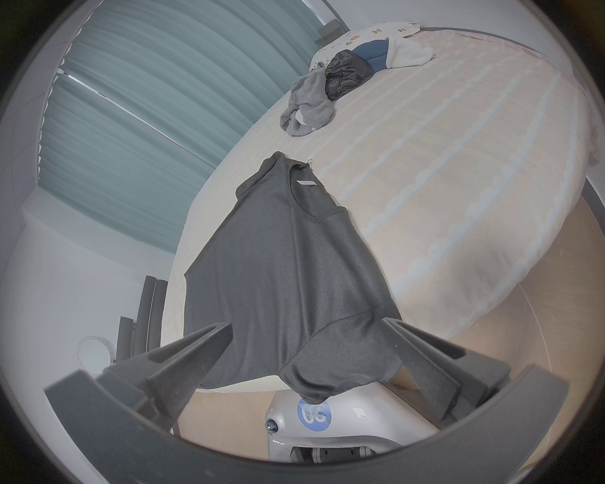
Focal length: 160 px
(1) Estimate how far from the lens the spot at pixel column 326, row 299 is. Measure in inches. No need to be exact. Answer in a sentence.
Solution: The spot at pixel column 326, row 299 sits 8 inches from the camera.
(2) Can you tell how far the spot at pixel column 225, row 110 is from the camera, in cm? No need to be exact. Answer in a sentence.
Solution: Seen from the camera, the spot at pixel column 225, row 110 lies at a depth of 112 centimetres.
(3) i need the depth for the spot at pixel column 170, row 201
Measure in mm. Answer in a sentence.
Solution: Seen from the camera, the spot at pixel column 170, row 201 lies at a depth of 1617 millimetres.
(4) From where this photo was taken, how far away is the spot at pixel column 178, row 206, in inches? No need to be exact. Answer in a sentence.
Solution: Looking through the camera, the spot at pixel column 178, row 206 is about 67 inches away.
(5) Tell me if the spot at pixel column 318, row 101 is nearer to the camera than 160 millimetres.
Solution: no
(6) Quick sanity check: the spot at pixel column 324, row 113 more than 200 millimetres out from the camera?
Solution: yes
